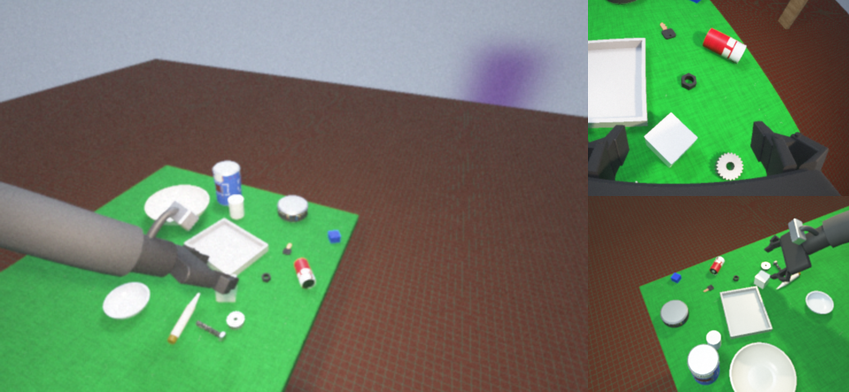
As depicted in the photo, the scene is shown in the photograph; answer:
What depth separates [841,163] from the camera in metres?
1.334

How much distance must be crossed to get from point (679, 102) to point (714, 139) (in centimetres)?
6.5

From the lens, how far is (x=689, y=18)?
320mm

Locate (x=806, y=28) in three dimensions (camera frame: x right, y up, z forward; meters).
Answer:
(1.141, 0.851, 2.108)

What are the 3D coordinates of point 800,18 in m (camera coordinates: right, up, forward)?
(1.106, 1.005, 2.178)

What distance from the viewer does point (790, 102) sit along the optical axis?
4.744 ft

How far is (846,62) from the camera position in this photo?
207.3 centimetres

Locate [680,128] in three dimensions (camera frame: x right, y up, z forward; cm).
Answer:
(-3.8, -3.1, 18.6)

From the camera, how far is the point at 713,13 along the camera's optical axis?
34.6 centimetres

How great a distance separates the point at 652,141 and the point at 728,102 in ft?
0.406

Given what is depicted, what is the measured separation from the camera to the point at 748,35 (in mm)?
1669

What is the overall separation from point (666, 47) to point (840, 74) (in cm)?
223.2

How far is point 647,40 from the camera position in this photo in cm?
27.0

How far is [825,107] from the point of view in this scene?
1.553 meters

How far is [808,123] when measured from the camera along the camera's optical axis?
1401 mm
